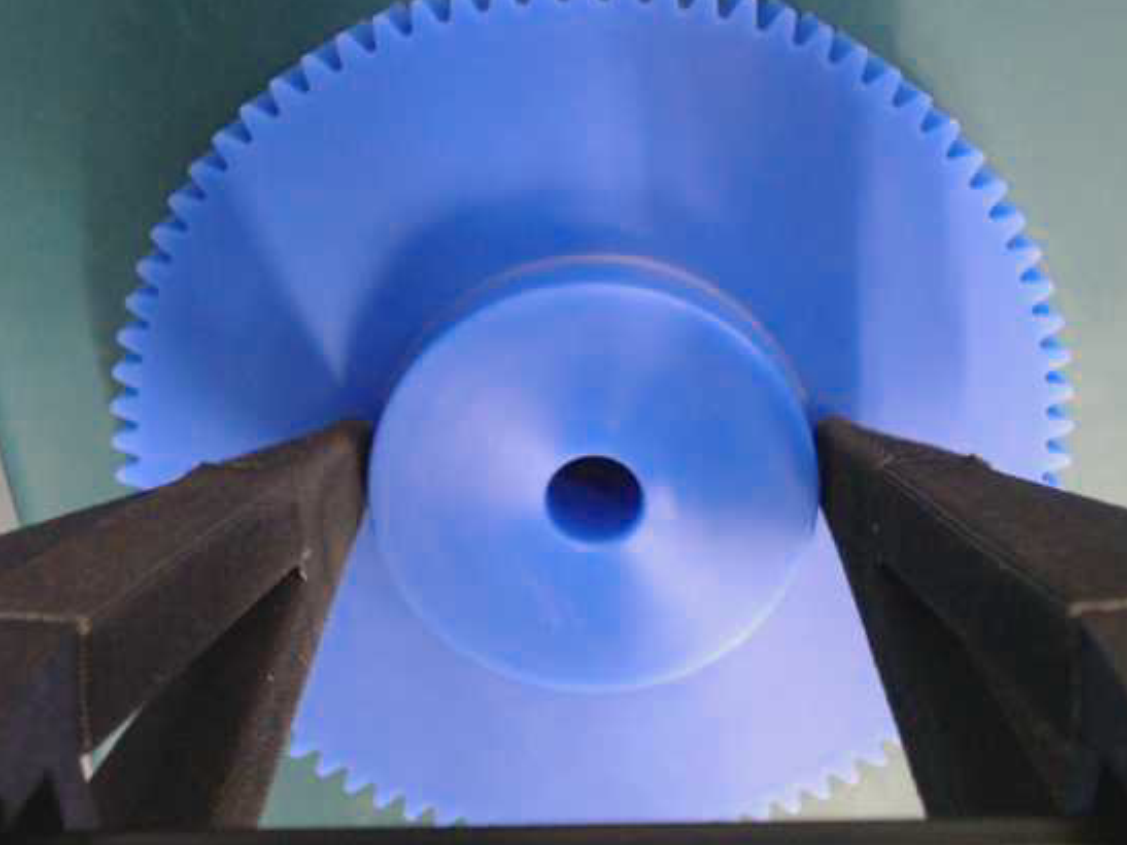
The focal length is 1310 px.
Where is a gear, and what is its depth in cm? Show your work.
Position in the image: (586, 238)
Edges: (347, 770), (811, 17)
Size in pixels = sqrt((811 - 347)^2 + (770 - 17)^2) = 884 px
Real size ≈ 12.1 cm
Distance = focal length * real size / size in pixels = 1310 * 12.1 / 884 = 17.9 cm
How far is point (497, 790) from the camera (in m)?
0.188
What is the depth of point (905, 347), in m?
0.171
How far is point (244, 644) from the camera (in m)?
0.138
